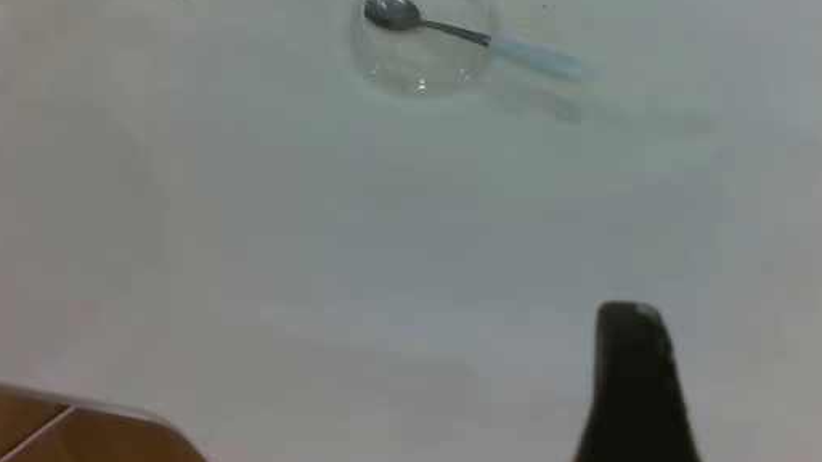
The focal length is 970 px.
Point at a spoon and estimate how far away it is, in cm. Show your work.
Pixel: (390, 10)
Edge pixels: (365, 2), (589, 76)
Size in the image = √((589 - 365)² + (76 - 2)²) = 236 px
Real size ≈ 13.9 cm
Depth = focal length × real size / size in the image = 970 × 13.9 / 236 = 57.1 cm
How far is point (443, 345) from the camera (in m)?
0.474
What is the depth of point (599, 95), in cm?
55.2
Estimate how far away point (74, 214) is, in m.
0.508
